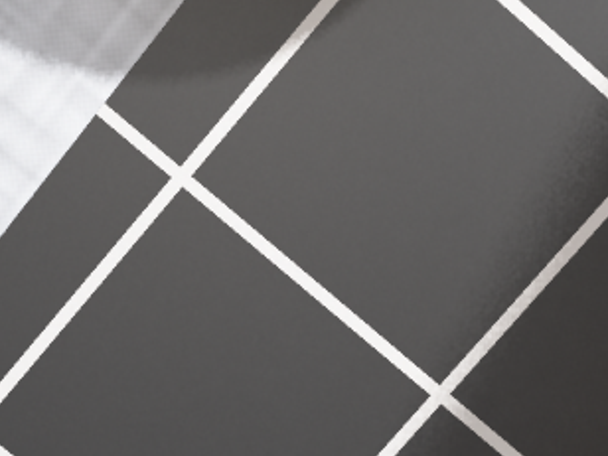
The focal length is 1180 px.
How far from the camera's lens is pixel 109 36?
7.11 inches

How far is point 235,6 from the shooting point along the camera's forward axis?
0.18m

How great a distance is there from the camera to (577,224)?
0.18 metres

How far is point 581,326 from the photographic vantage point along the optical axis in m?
0.18

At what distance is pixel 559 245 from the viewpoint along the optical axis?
7.08 inches

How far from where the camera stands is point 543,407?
0.18 metres

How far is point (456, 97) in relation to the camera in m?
0.18

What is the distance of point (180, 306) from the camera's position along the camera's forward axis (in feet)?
0.61

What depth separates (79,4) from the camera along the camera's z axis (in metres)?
0.18
